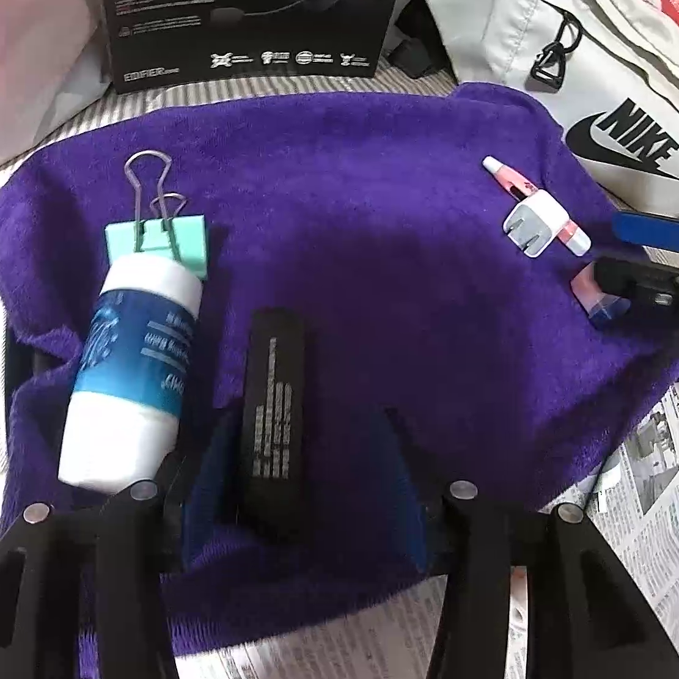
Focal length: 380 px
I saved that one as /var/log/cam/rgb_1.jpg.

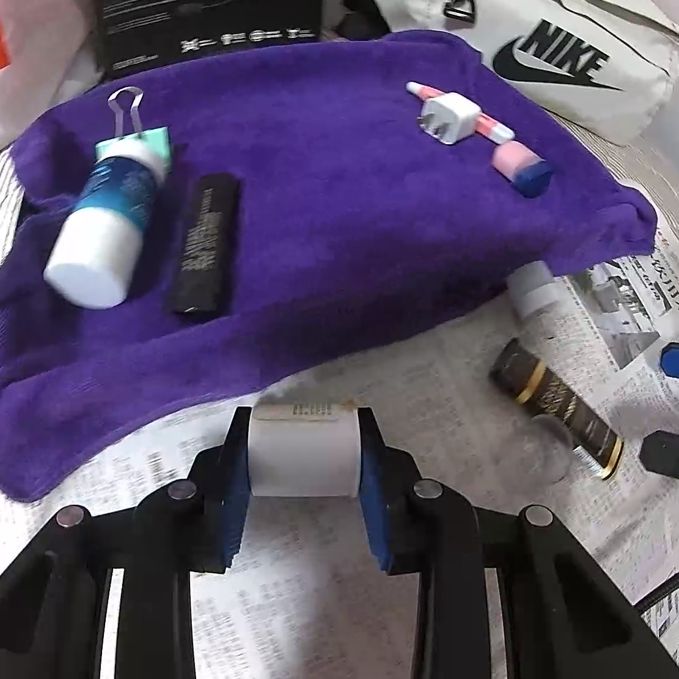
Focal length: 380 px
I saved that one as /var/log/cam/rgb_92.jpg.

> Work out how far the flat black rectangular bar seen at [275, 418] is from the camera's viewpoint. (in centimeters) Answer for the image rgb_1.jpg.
It's roughly 11.9 cm from the lens.
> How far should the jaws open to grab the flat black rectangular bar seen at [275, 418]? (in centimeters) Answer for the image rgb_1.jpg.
It's about 2.0 cm across.
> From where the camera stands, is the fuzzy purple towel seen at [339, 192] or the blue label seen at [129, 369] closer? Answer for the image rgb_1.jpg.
The blue label sits closer.
